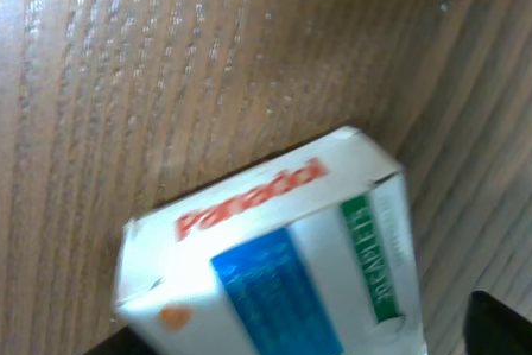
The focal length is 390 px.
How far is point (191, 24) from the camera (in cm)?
7.2
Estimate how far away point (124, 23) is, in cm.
6.9
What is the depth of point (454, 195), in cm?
11.4
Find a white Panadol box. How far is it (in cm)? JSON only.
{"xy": [266, 284], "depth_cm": 6.5}
